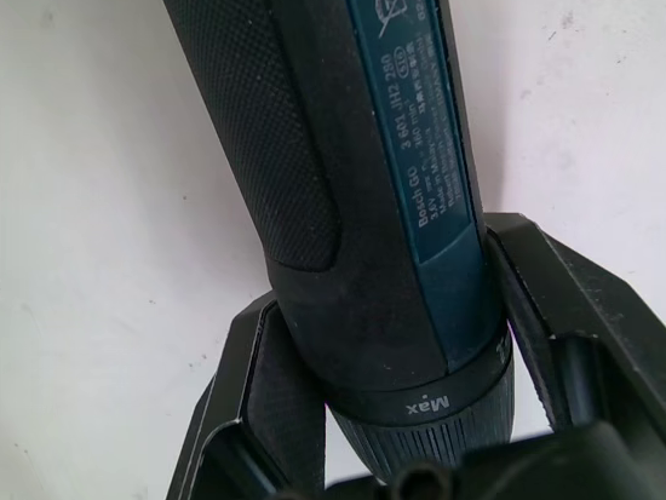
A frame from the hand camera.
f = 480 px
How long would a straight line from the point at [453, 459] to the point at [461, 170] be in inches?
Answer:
2.0
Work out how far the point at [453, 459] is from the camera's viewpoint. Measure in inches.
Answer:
3.3
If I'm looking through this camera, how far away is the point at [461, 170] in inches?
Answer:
2.6
